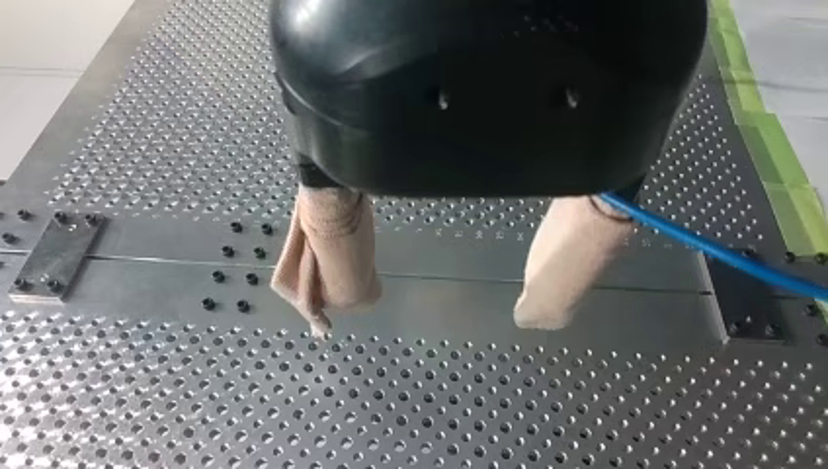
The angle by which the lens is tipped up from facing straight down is 41°.
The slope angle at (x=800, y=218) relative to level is 0°.
